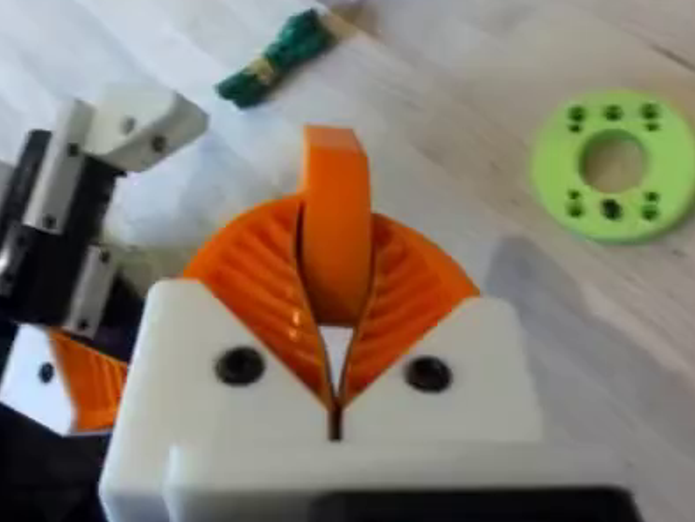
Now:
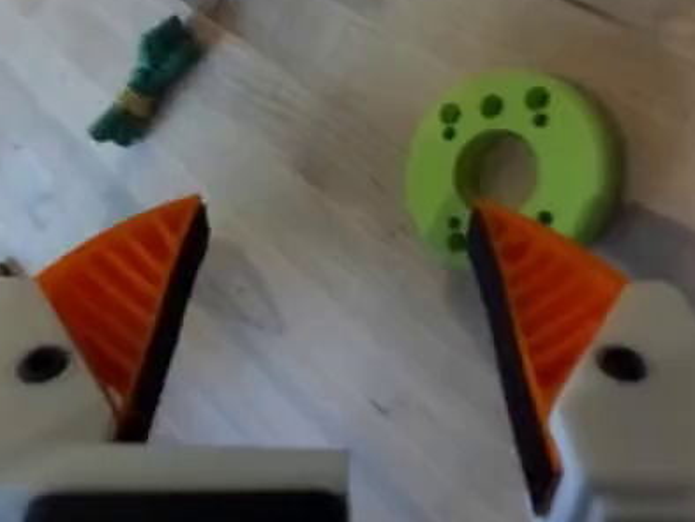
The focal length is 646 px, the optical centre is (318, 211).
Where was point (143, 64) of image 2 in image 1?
[282, 40]
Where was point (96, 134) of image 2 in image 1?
[223, 92]
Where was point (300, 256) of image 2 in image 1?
[407, 215]
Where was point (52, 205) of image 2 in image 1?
hidden
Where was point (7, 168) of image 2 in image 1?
hidden
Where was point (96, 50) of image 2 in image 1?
[213, 27]
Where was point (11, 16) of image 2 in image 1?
out of view
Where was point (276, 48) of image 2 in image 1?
[408, 52]
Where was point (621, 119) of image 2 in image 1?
out of view
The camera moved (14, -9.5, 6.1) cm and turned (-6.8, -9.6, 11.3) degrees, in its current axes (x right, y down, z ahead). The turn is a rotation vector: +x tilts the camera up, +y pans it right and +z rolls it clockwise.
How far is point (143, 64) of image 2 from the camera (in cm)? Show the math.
In image 1: (282, 40)
Lens distortion: small
With the camera's turn undone = (282, 40) rotated by (6.8, 9.6, -11.3) degrees = (349, -45)
Parallax in x = 349 - 143 = 206 px
Pixels from centre = 349 - 318 = 31 px
Depth = (focal length · move right - pixels from centre · move ahead) / parallax = (646 · 14 - 31 · 6.1) / 206 = (9044 - 189.1) / 206 = 8854.9 / 206 = 43.0 cm
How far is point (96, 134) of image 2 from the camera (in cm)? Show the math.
In image 1: (223, 92)
Lens distortion: small
With the camera's turn undone = (223, 92) rotated by (6.8, 9.6, -11.3) degrees = (301, 24)
Parallax in x = 301 - 96 = 205 px
Pixels from centre = 301 - 318 = -17 px
Depth = (focal length · move right - pixels from centre · move ahead) / parallax = (646 · 14 - (-17) · 6.1) / 205 = (9044 - (-103.7)) / 205 = 9147.7 / 205 = 44.6 cm
